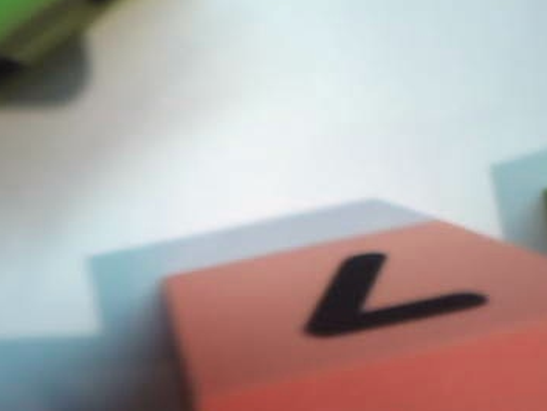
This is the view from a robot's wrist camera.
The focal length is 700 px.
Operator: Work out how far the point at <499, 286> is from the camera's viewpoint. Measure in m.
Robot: 0.090m
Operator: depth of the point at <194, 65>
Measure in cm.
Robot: 11.5cm
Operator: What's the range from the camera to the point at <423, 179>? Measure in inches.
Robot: 5.0in
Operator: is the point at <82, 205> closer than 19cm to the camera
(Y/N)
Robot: Y
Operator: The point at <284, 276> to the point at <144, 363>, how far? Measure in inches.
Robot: 1.2in
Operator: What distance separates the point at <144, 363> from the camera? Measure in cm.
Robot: 11.9cm
